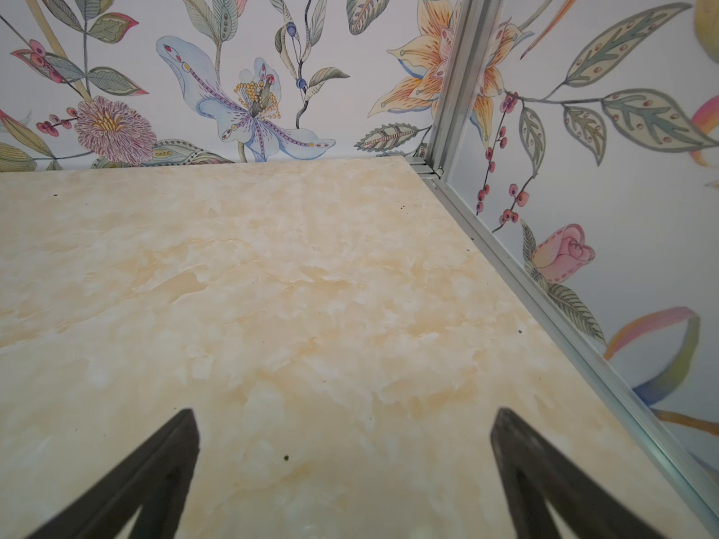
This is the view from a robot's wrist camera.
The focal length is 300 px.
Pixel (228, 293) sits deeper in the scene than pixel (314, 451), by 2.9 inches.
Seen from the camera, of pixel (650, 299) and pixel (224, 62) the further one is pixel (224, 62).
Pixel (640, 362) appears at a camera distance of 11.0 inches.
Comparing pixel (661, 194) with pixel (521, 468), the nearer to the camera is pixel (521, 468).
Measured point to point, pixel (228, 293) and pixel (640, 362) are 14.2 inches apart.
